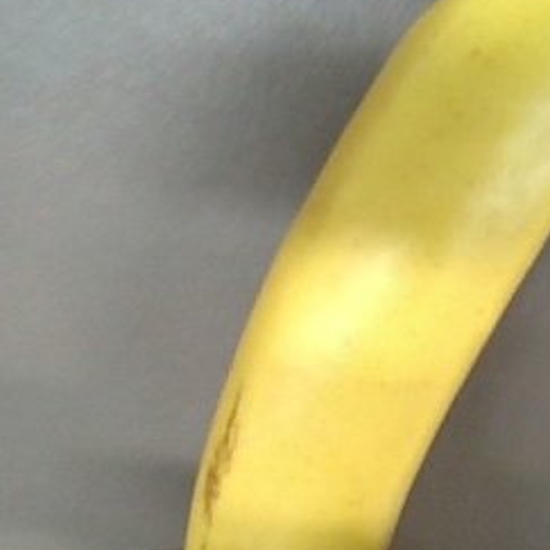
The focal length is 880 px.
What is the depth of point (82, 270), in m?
0.190
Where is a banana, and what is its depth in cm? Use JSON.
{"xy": [465, 155], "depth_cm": 12.8}
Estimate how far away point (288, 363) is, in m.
0.138
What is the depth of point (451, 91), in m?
0.129
